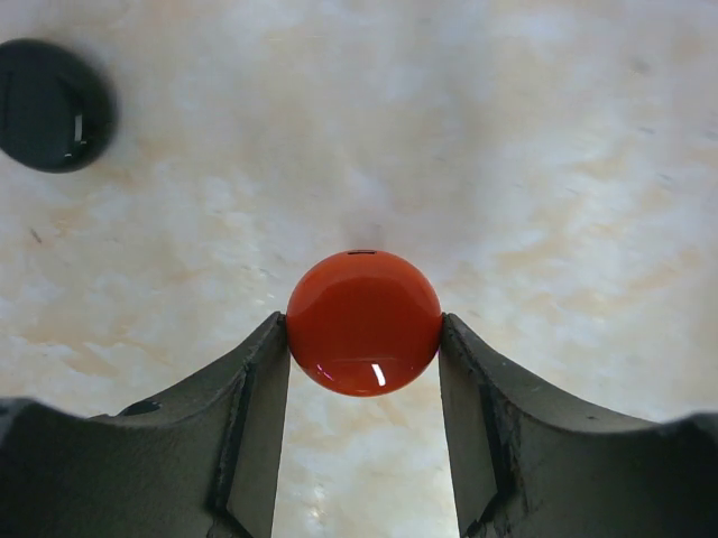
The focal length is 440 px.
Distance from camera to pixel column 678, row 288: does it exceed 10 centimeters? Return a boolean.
true
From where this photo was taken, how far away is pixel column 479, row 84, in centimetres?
16.8
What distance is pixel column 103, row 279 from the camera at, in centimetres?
20.5
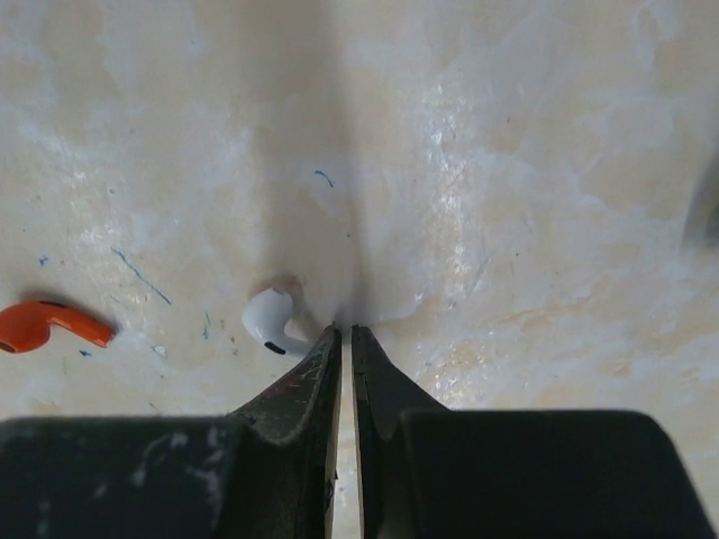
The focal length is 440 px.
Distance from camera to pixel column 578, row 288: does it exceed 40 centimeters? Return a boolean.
false
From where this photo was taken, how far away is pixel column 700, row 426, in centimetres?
18.0
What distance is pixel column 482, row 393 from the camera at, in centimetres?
16.6
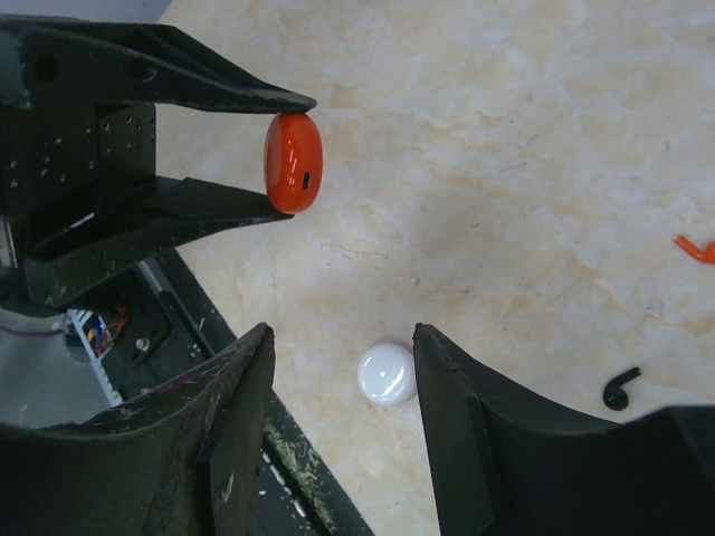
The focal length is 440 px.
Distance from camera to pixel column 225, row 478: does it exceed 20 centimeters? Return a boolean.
false
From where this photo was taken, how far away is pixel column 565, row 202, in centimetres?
32.9
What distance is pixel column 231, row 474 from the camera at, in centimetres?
9.3
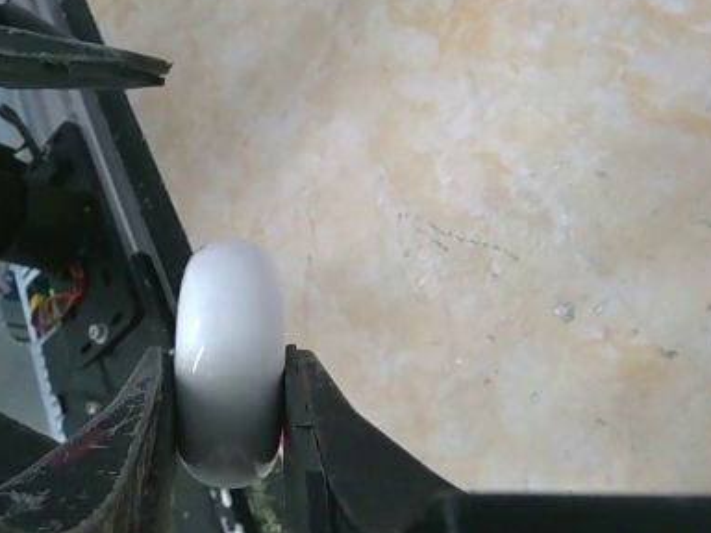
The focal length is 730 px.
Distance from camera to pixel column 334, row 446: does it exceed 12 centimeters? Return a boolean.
false
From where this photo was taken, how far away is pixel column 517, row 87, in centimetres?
35.9
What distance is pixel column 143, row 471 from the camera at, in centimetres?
8.7
